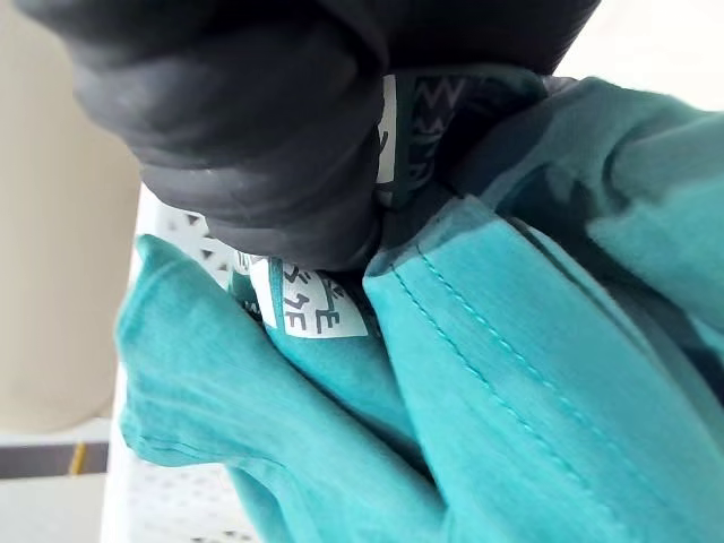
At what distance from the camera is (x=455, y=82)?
69 mm

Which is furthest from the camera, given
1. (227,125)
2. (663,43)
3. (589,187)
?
(663,43)

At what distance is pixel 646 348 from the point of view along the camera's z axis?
6.0cm

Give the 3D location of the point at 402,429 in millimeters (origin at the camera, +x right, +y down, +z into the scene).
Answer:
(12, 35, 82)

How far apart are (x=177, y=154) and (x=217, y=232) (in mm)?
23

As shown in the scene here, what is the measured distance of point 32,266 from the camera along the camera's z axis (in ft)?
0.82

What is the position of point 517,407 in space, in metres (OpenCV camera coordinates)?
(0.032, 0.024, 0.067)

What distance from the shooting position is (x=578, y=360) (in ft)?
0.21

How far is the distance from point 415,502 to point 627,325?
0.191ft

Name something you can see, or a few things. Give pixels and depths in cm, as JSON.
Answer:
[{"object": "cover", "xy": [259, 136], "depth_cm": 5.3}, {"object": "patterned label", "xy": [306, 312], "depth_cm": 8.0}, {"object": "teal cloth", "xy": [509, 375], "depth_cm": 6.7}]

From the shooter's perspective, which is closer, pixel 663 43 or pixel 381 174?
pixel 381 174

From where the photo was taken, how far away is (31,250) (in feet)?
0.82

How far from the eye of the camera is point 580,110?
2.87 inches

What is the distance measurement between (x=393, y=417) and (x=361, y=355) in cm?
1.7

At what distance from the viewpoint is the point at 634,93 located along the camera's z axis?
0.241 ft

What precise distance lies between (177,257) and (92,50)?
6.1cm

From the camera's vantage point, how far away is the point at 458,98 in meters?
0.07

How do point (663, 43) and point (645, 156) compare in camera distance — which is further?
point (663, 43)
